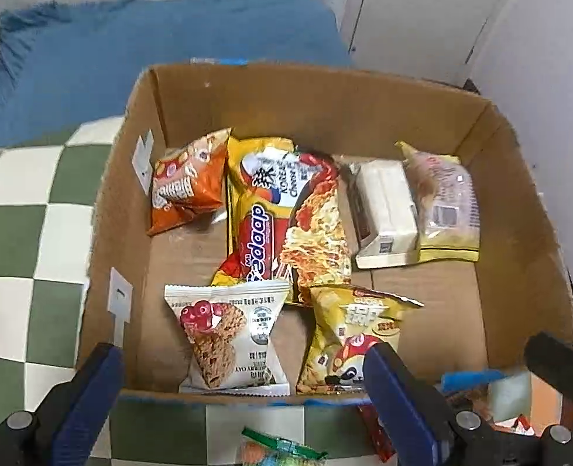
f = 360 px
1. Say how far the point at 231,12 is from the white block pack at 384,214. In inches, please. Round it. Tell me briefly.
roughly 46 inches
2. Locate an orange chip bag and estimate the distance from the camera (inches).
185,190, 10 inches
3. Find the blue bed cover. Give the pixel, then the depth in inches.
157,31, 41 inches
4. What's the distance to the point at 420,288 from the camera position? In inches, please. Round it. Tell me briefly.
About 12 inches from the camera.
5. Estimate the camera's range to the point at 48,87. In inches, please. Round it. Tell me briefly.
It's 33 inches away.
